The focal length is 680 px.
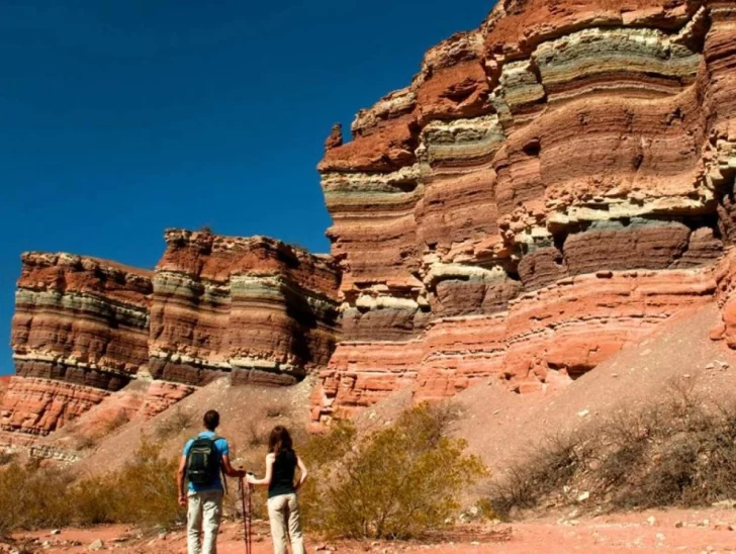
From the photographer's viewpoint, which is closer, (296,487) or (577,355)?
(296,487)

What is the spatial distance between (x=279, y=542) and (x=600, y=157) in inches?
558

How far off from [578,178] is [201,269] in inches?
1086

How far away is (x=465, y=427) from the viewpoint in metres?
17.9

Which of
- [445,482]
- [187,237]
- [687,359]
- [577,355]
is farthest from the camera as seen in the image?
[187,237]

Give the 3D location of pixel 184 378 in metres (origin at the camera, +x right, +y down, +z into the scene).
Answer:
(-10.26, 5.68, 38.25)

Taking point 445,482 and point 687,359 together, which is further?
point 687,359

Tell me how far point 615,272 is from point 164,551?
12036mm

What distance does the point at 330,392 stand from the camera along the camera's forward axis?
28.4 m

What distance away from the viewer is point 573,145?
18.2 meters

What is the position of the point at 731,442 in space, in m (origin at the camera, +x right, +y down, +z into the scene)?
(5.19, 2.36, 9.77)

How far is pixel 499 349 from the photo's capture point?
2117 cm

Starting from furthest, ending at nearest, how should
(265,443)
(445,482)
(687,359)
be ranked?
(265,443), (687,359), (445,482)

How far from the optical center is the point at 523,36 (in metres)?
20.2

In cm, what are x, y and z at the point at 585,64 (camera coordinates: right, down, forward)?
(593, -579, 1861)

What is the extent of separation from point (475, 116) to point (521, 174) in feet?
17.2

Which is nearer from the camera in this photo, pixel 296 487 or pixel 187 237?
pixel 296 487

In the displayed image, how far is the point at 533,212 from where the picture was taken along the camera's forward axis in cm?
1938

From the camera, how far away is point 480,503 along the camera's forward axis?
1014 centimetres

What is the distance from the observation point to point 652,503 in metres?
9.61

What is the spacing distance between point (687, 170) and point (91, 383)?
35.3 m

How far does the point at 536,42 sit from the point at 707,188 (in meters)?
6.87

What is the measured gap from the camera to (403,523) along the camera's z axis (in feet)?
29.8
